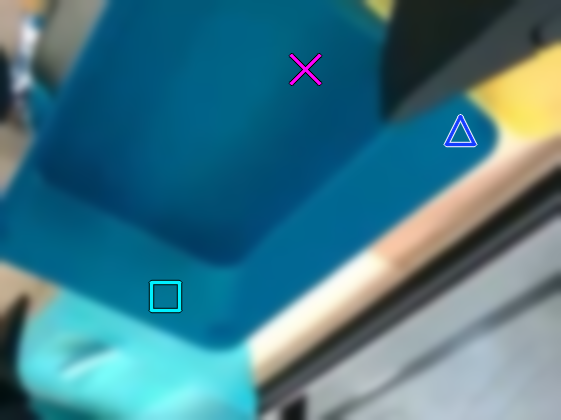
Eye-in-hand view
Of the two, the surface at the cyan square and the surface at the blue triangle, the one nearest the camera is the surface at the blue triangle.
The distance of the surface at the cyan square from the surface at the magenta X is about 19.0 cm.
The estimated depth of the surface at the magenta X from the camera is 33.3 cm.
